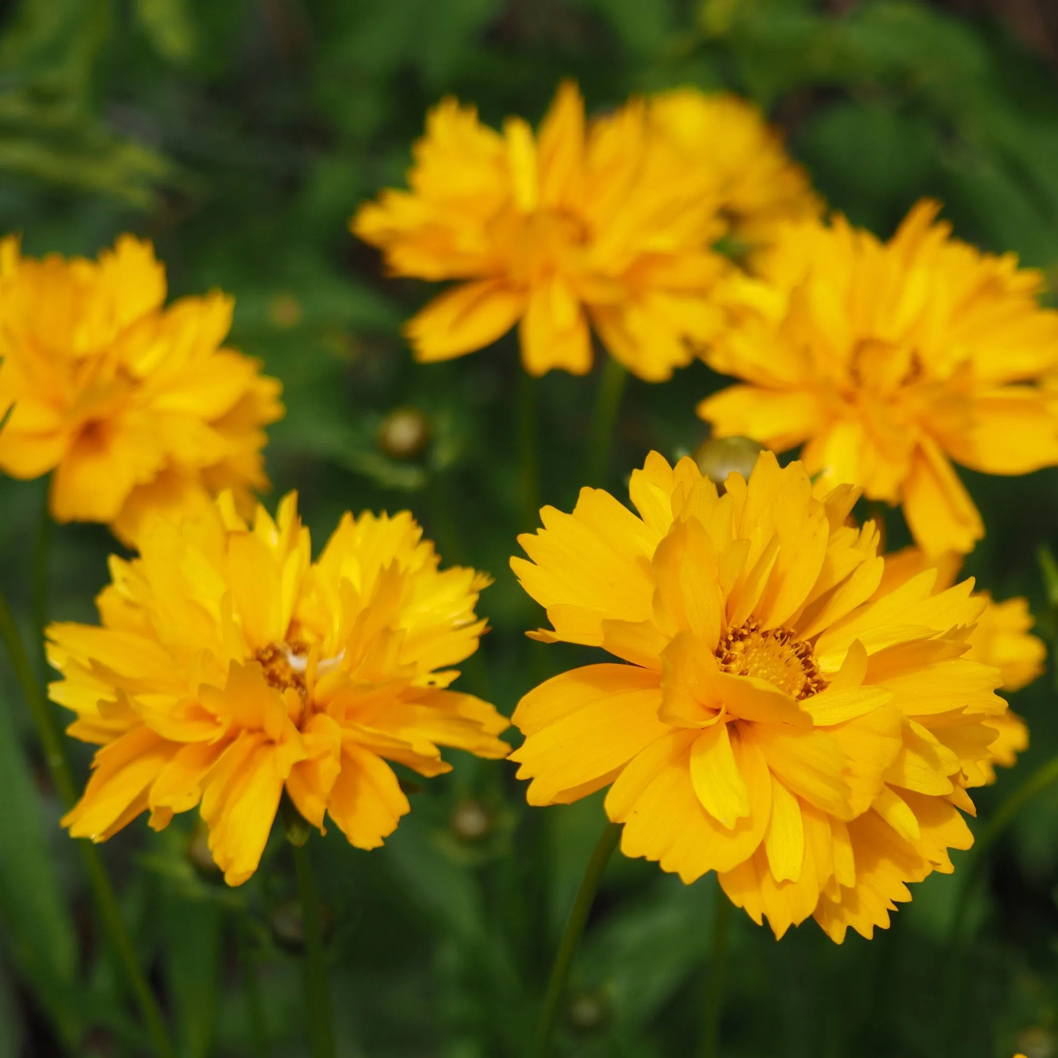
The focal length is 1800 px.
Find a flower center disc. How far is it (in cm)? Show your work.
Pixel: (772, 659)
Opposite edges: (721, 639), (825, 681)
Size in pixels = sqrt((825 - 721)**2 + (681 - 639)**2) = 112 px
Real size ~ 1.2 cm
Depth = focal length * real size / size in pixels = 1800 * 1.2 / 112 = 19.3 cm
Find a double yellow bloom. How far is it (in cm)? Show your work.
Pixel: (761, 690)
Opposite edges: (545, 516), (968, 846)
Size in pixels = sqrt((968 - 545)**2 + (846 - 516)**2) = 536 px
Real size ~ 5.2 cm
Depth = focal length * real size / size in pixels = 1800 * 5.2 / 536 = 17.5 cm
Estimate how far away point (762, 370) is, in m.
0.219
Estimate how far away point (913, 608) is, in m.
0.178
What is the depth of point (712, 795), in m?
0.168
